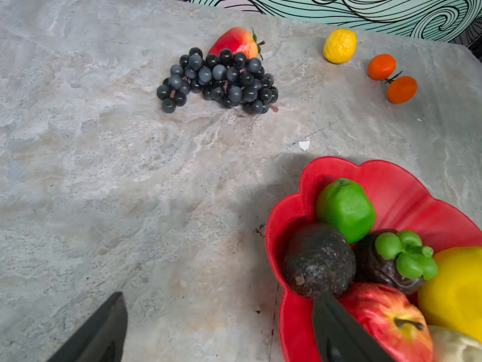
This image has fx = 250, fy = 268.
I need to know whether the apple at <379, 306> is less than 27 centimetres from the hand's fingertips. Yes.
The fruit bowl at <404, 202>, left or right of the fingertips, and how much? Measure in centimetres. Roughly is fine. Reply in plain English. To be in line with the fruit bowl at <404, 202>, the fingertips should slide 22 centimetres to the right.
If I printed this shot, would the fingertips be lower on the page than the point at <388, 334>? No.
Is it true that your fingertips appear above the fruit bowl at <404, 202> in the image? No.
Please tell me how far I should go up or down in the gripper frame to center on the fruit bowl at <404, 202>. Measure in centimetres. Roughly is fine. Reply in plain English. The up/down move of the end effector in its own frame that lines it up with the fruit bowl at <404, 202> is 8 centimetres down.
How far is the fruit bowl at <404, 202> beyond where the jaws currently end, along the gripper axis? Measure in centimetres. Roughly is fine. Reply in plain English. The approach-axis offset between the TCP and the fruit bowl at <404, 202> is 17 centimetres.
